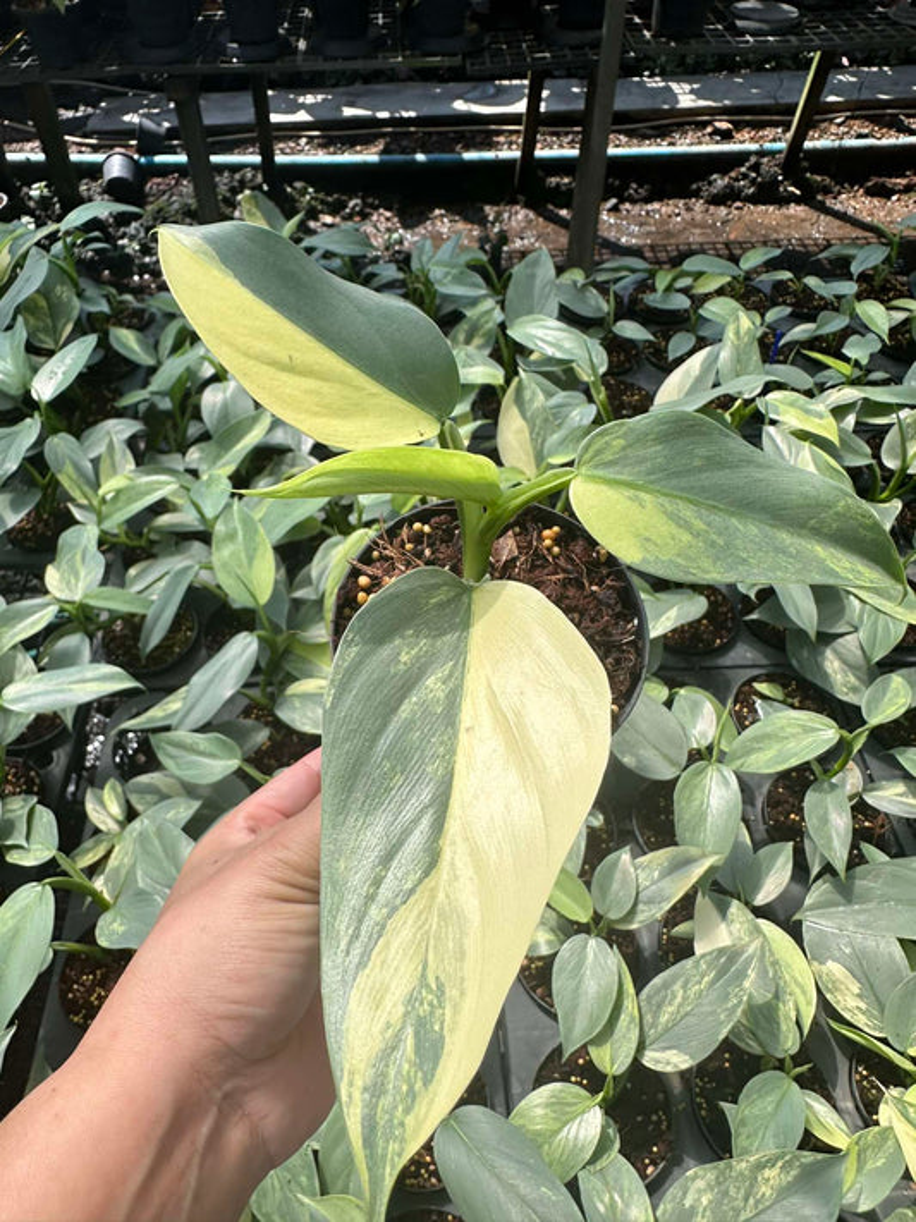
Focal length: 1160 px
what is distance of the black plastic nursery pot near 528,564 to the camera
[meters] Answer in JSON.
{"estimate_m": 0.409}

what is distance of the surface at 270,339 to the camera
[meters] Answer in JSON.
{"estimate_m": 0.339}

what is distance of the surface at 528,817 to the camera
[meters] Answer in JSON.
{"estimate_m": 0.270}

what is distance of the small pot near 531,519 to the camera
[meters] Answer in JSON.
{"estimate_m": 0.426}

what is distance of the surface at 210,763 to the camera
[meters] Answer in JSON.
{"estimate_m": 0.467}

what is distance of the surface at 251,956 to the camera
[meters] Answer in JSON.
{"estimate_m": 0.352}

